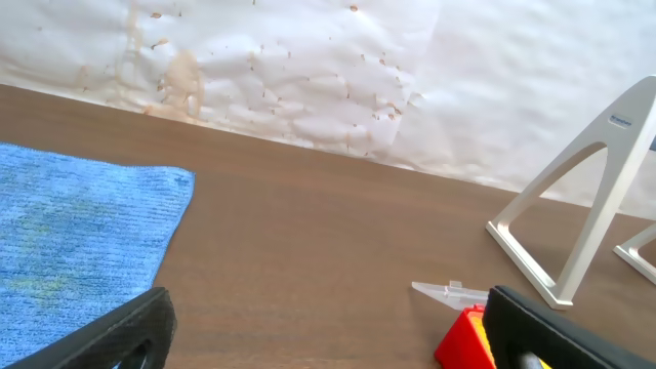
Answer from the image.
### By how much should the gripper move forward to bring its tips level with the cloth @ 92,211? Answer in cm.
20.0

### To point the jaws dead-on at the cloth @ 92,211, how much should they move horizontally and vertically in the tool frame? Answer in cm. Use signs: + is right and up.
(-24.4, -9.8)

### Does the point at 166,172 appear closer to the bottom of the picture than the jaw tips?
no

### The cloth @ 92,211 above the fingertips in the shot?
yes

